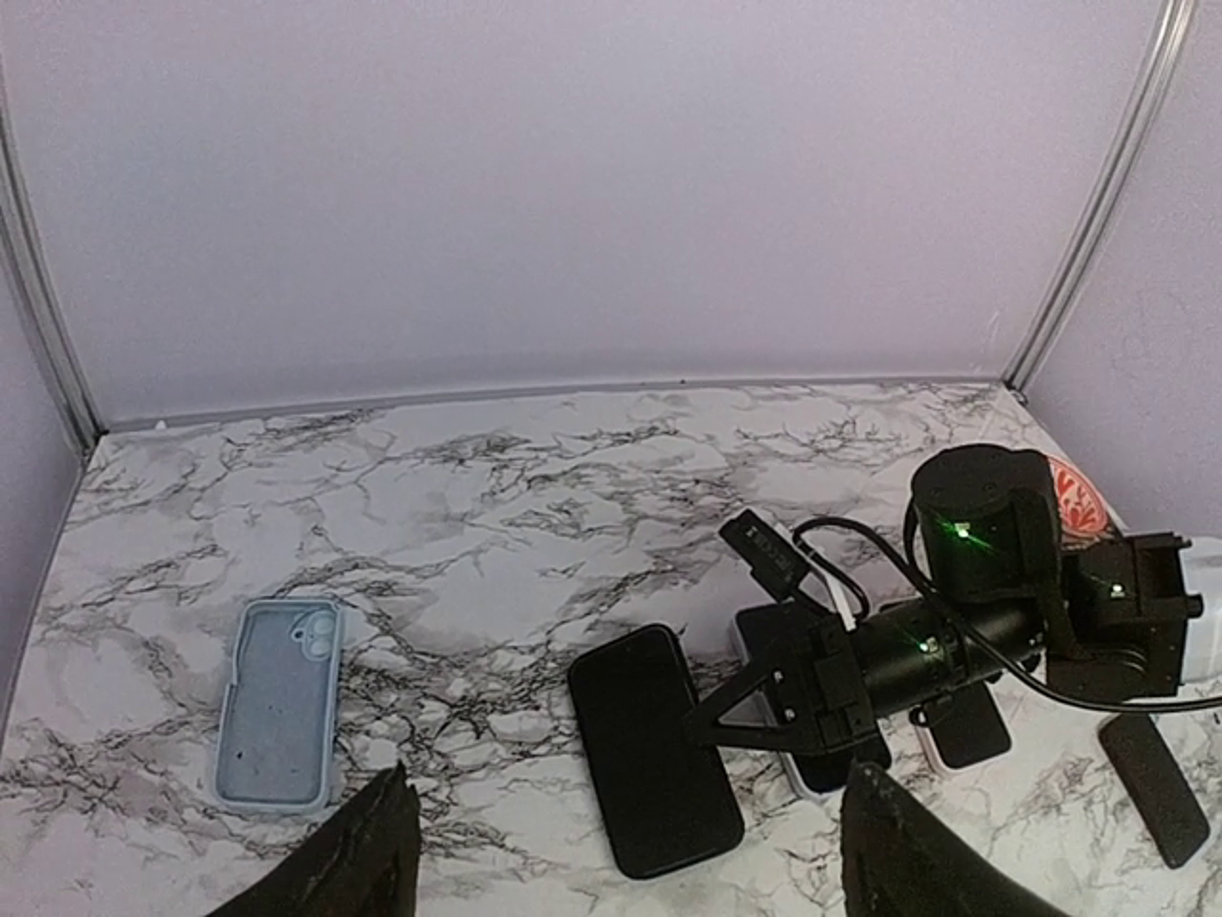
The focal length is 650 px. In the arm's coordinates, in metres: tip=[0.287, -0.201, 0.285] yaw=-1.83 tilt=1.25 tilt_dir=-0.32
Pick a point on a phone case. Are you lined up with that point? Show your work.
Phone case: at (281, 702)
Going straight down, the gripper lands: below the image
Offset right in the image ≈ -0.182 m
Offset up in the image ≈ 0.130 m
Image right, in the arm's axes = (cos(yaw), sin(yaw)) = (cos(-1.83), sin(-1.83)) = (-0.256, -0.967)
Image up, in the arm's axes = (-sin(yaw), cos(yaw)) = (0.967, -0.256)
Move = offset right · image right + offset up · image up = -0.182 · (-0.256, -0.967) + 0.130 · (0.967, -0.256) = (0.172, 0.143) m
Goal = tip + move = (0.287, -0.201) + (0.172, 0.143) = (0.459, -0.058) m
Distance to move = √(0.172² + 0.143²) = 0.224 m
Lined up (within 0.02 m)? 0.224 ≥ 0.02, so no
